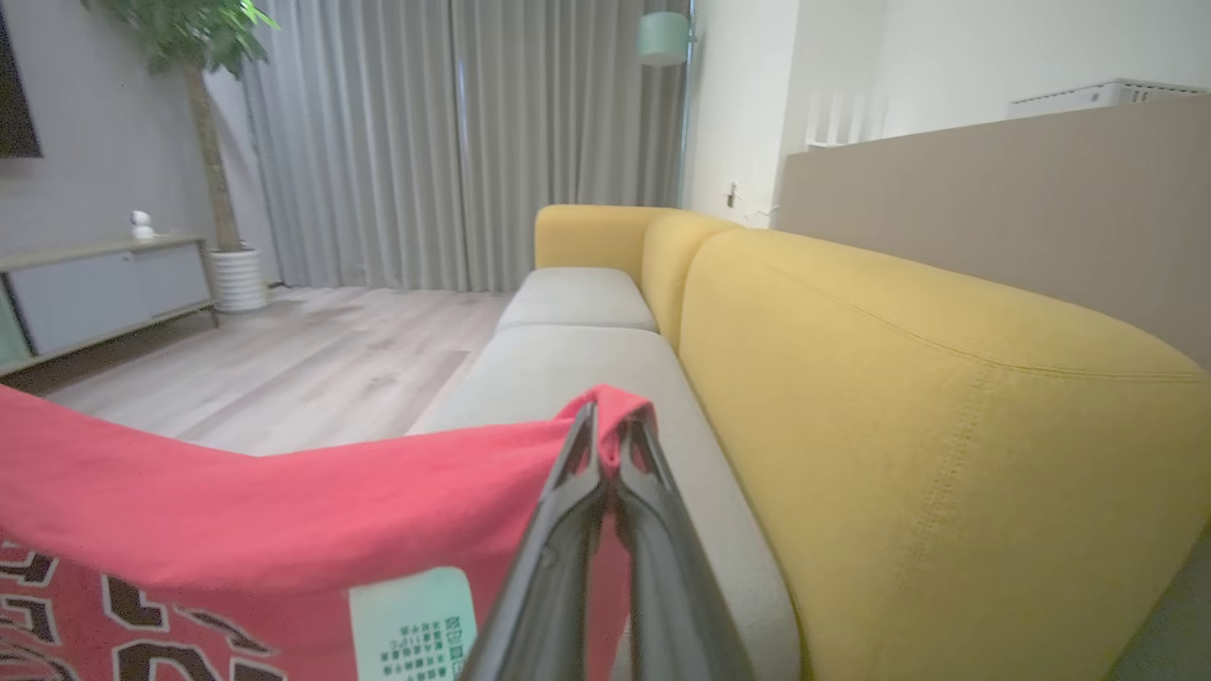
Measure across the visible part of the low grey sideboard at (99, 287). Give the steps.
Physical span: about 38.4 cm
Endpoints: (93, 246), (108, 339)
Apparent span = sqrt((108 - 93)^2 + (339 - 246)^2) = 94 px
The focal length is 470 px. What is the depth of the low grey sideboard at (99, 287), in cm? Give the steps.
Distance from the camera = focal length * physical span / apparent span = 470 * 38.4 / 94 = 192.0 cm
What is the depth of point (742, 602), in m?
0.52
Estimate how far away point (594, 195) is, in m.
3.34
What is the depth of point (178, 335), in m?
2.39
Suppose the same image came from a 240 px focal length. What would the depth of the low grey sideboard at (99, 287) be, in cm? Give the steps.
Distance from the camera = focal length * physical span / apparent span = 240 * 38.4 / 94 = 98.0 cm
